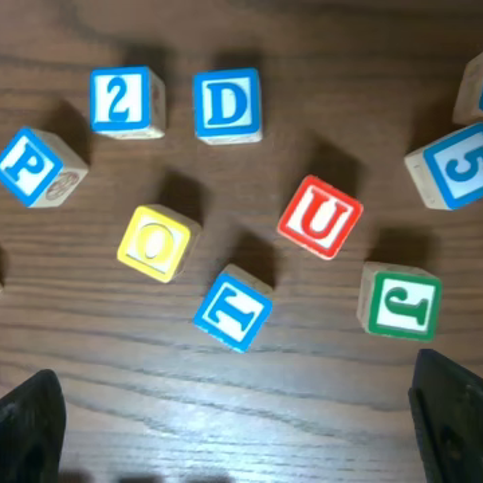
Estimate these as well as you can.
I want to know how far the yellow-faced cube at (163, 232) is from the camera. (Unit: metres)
0.212
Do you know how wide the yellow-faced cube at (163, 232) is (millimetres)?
32
